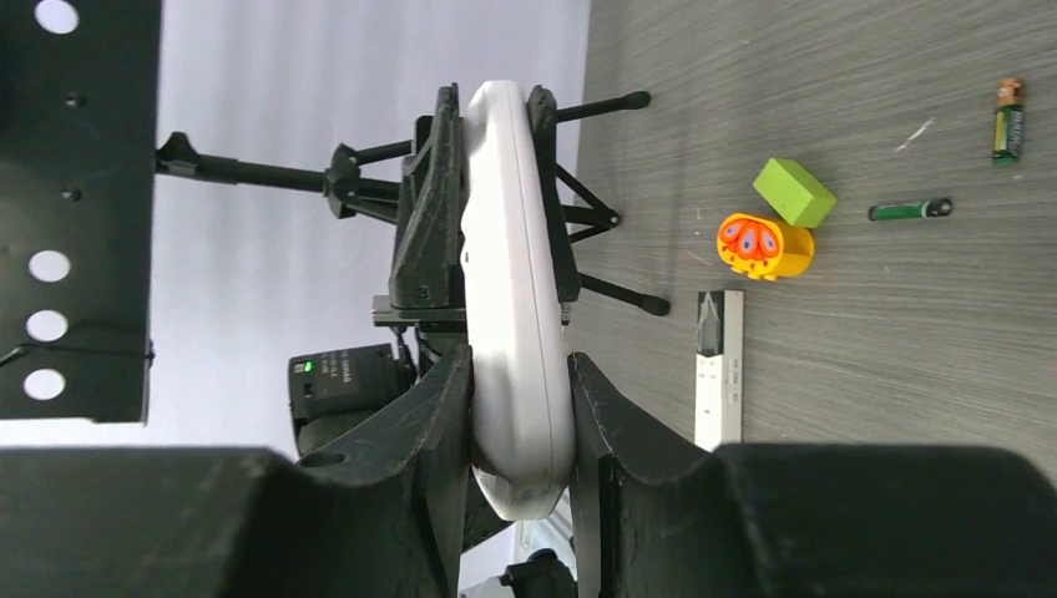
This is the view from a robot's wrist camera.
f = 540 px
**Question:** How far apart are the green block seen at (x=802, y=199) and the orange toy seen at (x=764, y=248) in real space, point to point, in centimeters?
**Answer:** 4.0

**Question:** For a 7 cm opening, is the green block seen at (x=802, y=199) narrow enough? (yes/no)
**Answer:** Yes.

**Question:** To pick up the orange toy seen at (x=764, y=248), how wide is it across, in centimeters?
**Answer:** 4.2

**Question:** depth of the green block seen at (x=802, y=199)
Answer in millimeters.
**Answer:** 359

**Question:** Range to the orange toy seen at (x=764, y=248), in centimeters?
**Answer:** 37.7

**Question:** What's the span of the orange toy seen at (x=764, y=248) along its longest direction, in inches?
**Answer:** 2.7

